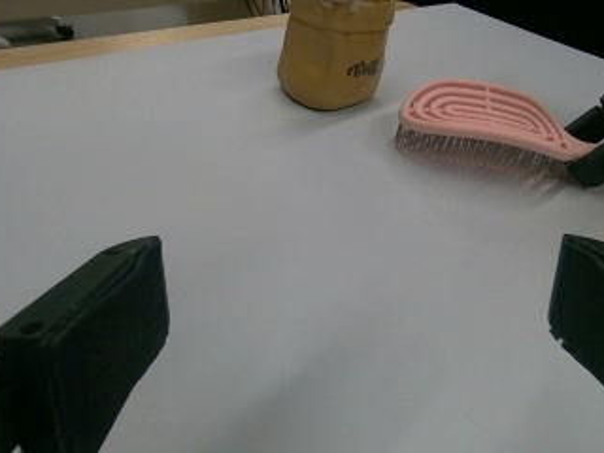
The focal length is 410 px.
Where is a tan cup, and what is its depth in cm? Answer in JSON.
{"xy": [336, 33], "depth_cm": 27.9}
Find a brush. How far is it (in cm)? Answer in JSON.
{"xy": [474, 123], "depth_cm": 26.9}
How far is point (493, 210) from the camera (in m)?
0.25
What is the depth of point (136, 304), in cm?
7.6
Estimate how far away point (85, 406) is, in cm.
6.2
